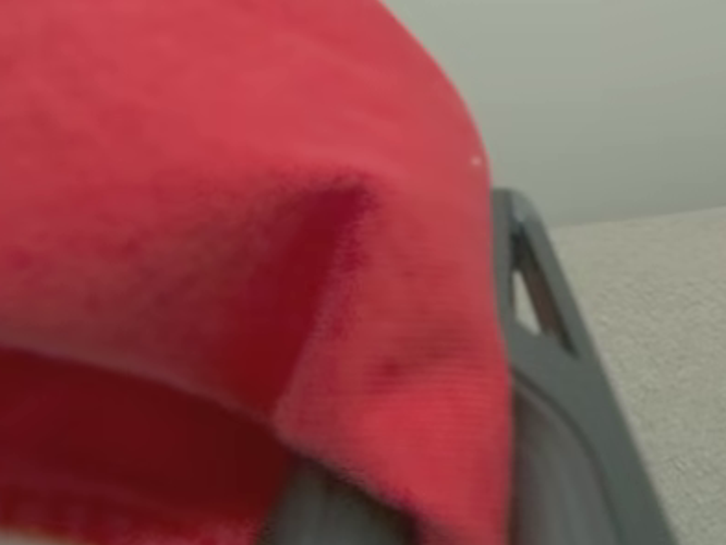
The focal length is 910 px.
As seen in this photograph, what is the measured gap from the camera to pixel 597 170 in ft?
3.071

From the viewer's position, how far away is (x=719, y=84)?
941 mm

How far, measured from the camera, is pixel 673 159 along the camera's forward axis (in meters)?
0.969

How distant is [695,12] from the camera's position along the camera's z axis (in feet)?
2.901

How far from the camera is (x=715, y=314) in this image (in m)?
0.452

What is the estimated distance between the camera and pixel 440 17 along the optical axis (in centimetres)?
78.8
